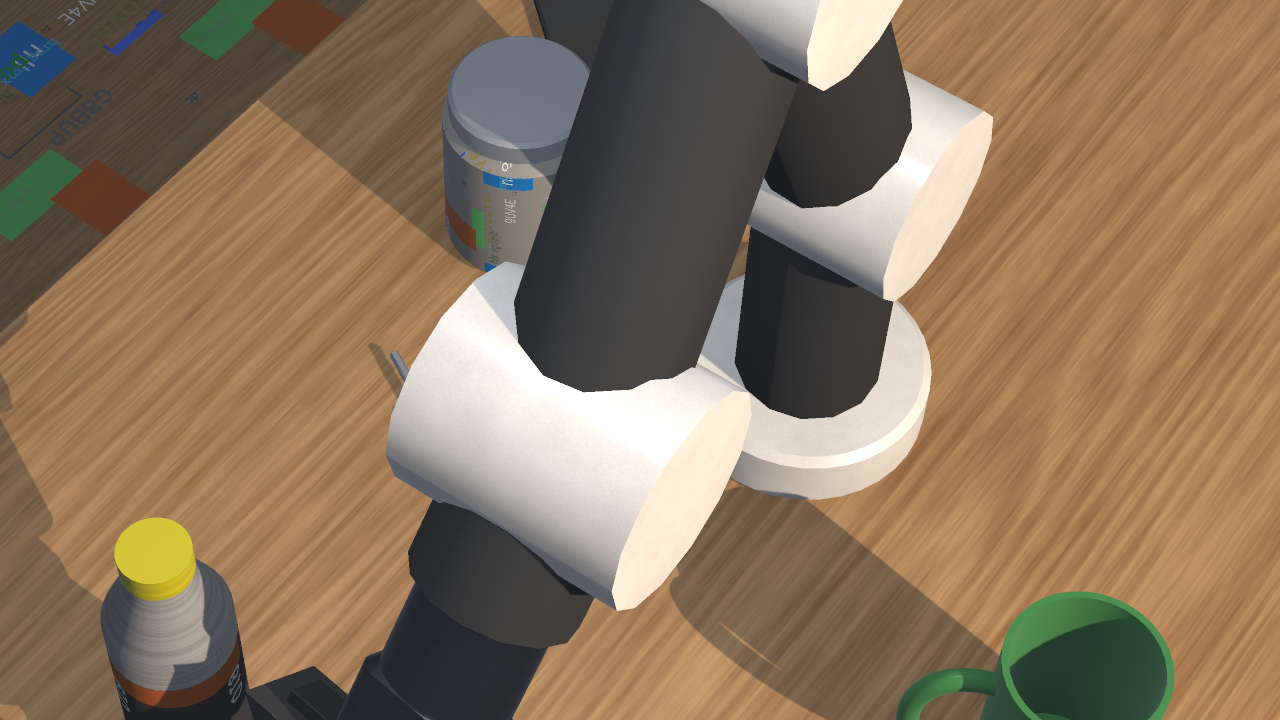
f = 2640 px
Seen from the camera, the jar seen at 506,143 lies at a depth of 1.22 meters.
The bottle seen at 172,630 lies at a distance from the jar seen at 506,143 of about 0.30 meters.
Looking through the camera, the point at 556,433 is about 0.90 meters away.
